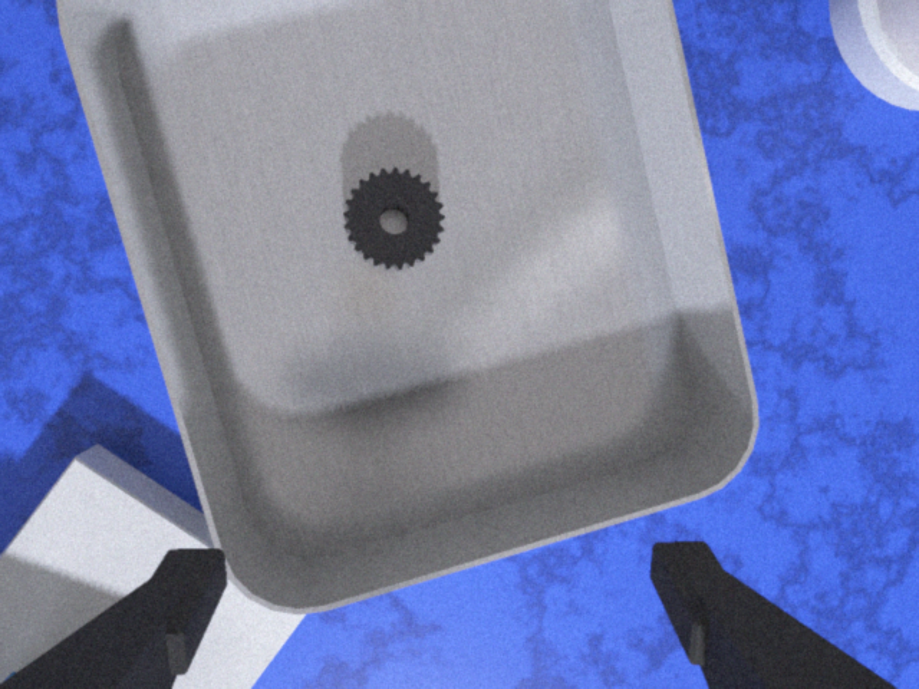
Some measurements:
Centering the tool tip on the gear calls for a sideways translation of 12 mm to the left.
Measured along the approach axis, the fingertips are short of the tray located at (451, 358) by 168 mm.
Relative to the jaws, the side-to-side position of point (277, 20) is 59 mm to the left.
In the gripper frame, the gear's up/down displacement from the approach line is 43 mm up.
In the plane normal to the approach direction, the tool must move to align with point (85, 589) by 127 mm to the left and 88 mm down.
The separation between the fingertips and point (315, 216) measures 185 mm.
The TCP must translate sideways to align with the tray, by 5 mm to the right.
The along-axis distance from the fingertips to the gear works out to 162 mm.
